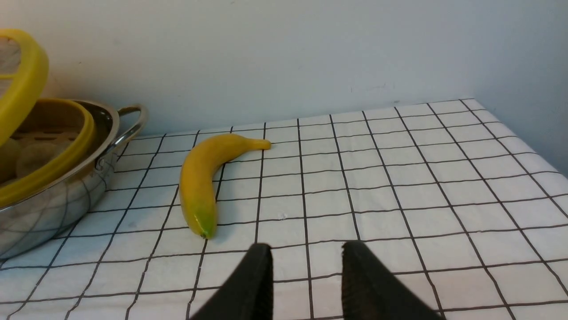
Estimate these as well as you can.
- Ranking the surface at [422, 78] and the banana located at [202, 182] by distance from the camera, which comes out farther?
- The surface at [422, 78]
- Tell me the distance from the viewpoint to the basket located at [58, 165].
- 377mm
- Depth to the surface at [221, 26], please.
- 510mm
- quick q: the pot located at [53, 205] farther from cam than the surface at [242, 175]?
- Nope
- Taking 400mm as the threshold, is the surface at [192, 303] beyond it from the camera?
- Nope
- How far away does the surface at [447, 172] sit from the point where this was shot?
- 435mm
